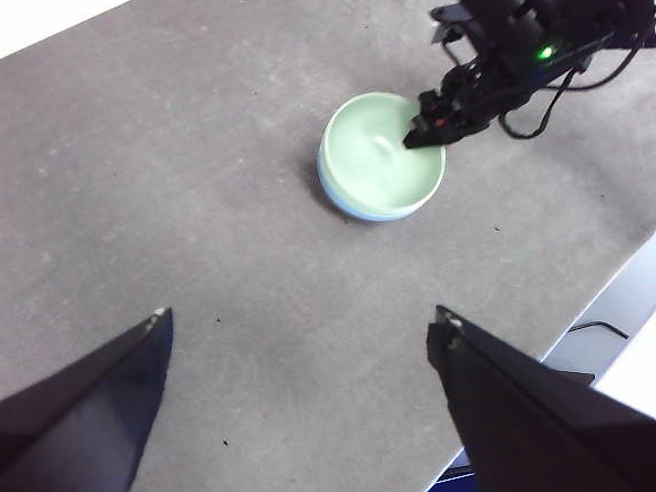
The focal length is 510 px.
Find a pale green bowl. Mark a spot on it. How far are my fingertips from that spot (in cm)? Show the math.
Where the fingertips would meet: at (302, 325), depth ≈ 13.3 cm
Pale green bowl: at (378, 180), depth ≈ 61.6 cm
Ahead = object depth - fingertip depth = 61.6 - 13.3 = 48.3 cm
Right of the fingertips ≈ 9.1 cm
Down from the fingertips ≈ -7.6 cm
Distance = √(ahead² + right² + down²) = √(48.3² + 9.1² + (-7.6)²) = 49.7 cm
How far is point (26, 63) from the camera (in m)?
0.758
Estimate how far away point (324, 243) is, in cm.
61.3
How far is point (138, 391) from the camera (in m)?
0.108
